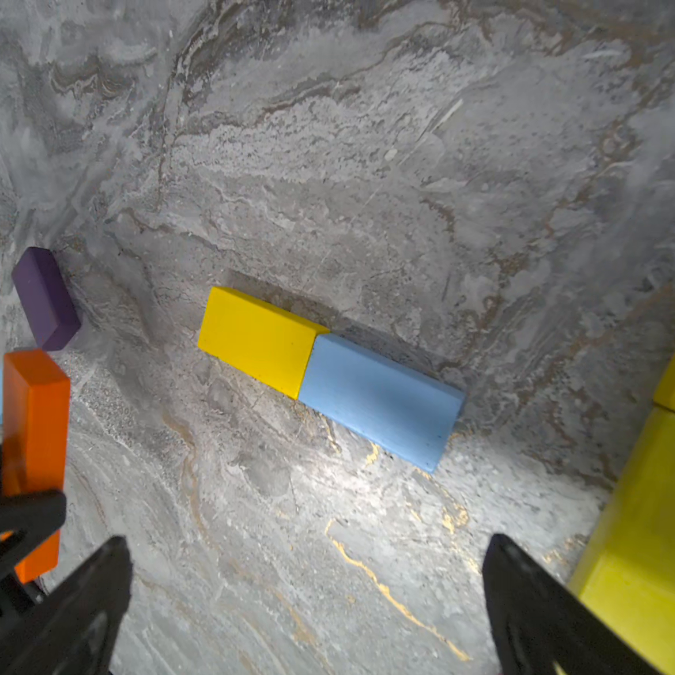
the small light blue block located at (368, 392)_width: 29 millimetres.
